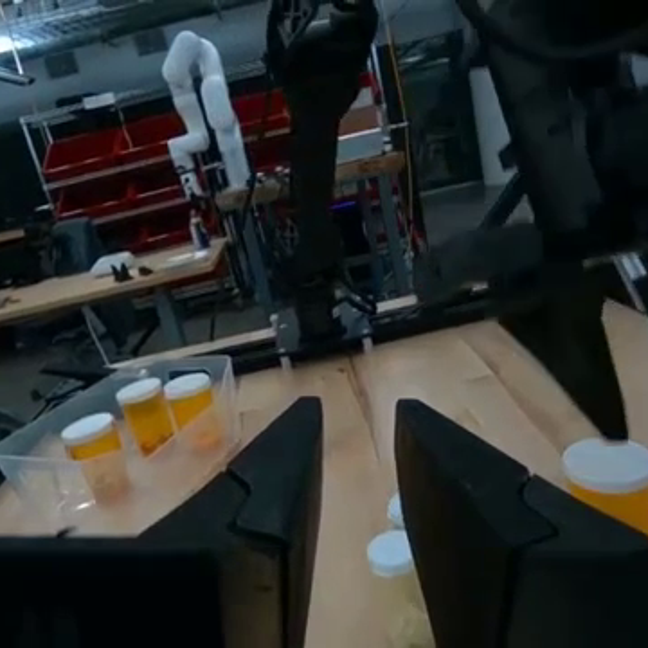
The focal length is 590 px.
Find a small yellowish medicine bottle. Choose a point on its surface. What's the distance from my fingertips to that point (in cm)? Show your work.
Where the fingertips would meet: pixel (369, 430), depth ≈ 11.0 cm
Small yellowish medicine bottle: pixel (141, 402), depth ≈ 55.2 cm
Forward = object depth − fingertip depth = 55.2 − 11.0 = 44.2 cm
Right of the fingertips ≈ -17.5 cm
Down from the fingertips ≈ 5.0 cm
Straight-line distance = √(forward² + right² + down²) = √(44.2² + (-17.5)² + 5.0²) = 47.8 cm
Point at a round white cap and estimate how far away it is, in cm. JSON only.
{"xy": [609, 467], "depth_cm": 30.5}
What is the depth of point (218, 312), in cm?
348.9
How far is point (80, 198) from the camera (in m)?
3.785
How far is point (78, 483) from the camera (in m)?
0.480
